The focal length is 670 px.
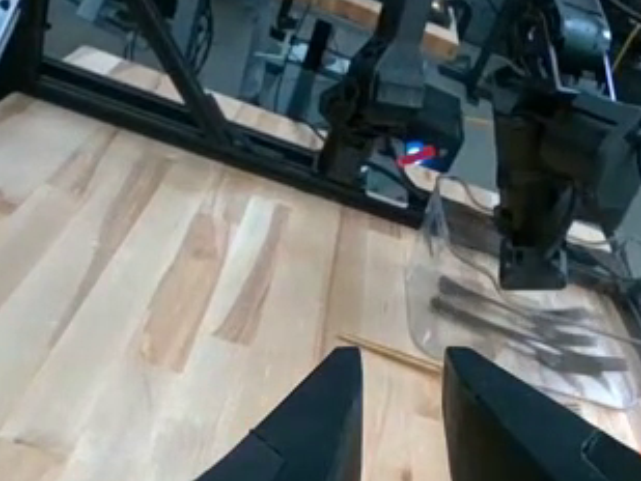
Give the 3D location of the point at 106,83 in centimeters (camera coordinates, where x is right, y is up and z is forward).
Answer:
(-24.2, 17.8, 78.6)

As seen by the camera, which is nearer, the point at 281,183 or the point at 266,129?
the point at 281,183

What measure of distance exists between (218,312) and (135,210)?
0.499 feet

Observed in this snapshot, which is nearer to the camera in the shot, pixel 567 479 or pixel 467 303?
pixel 567 479

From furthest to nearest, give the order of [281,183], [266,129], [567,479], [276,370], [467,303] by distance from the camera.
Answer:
[266,129]
[281,183]
[467,303]
[276,370]
[567,479]

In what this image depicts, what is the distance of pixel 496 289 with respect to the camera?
719mm

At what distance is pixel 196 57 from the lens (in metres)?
1.882

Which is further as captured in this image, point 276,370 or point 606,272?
point 606,272

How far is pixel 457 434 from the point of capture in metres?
0.098

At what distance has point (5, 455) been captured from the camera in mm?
387

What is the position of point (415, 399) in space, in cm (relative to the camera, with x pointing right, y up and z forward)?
(7.8, -12.9, 53.8)

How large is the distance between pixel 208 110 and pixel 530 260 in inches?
15.26

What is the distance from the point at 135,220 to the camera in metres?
0.627

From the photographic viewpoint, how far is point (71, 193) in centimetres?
63.0

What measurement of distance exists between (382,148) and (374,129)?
0.273ft

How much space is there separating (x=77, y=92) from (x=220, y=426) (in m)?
0.465

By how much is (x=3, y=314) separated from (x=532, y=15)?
0.448 metres

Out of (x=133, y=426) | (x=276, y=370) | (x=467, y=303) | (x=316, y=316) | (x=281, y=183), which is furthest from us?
(x=281, y=183)

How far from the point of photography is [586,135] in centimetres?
49.5

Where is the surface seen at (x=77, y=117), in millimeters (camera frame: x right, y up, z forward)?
(-265, 134, 755)

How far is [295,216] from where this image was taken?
28.60 inches

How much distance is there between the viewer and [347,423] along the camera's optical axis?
0.251 ft

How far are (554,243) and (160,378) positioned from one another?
339mm
